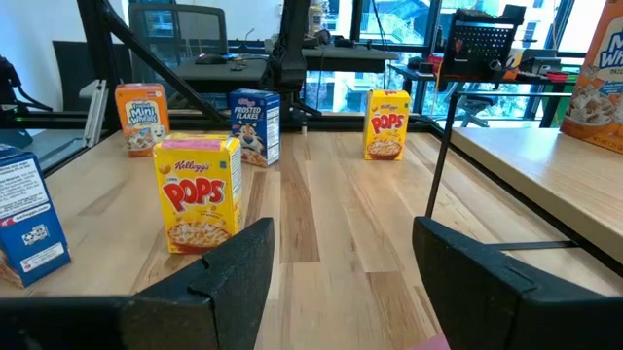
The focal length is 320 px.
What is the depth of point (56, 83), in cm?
316.6
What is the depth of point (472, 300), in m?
0.071
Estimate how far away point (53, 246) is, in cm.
30.1
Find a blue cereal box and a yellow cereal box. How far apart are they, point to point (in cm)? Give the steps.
Blue cereal box: at (33, 243), depth ≈ 28.6 cm
Yellow cereal box: at (198, 164), depth ≈ 29.9 cm
Offset across the image ≈ 16.4 cm
Depth offset = 29.9 - 28.6 = 1.3 cm
Total distance = √(offset across the image² + depth offset²) = √(16.4² + 1.3²) = 16.5 cm
